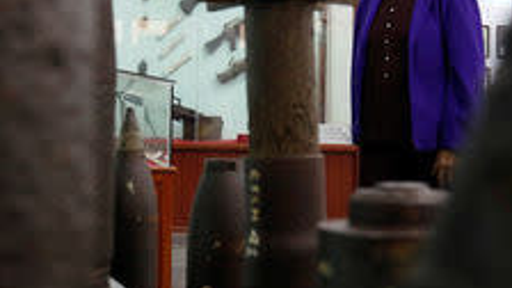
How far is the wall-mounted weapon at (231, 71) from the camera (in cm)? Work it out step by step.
Edges: (216, 81), (247, 61)
Actual size: about 34.6 cm
Size in pixels = sqrt((247 - 216)^2 + (81 - 61)^2) = 37 px
Focal length: about 790 px
Depth = focal length * actual size / size in pixels = 790 * 34.6 / 37 = 738.8 cm
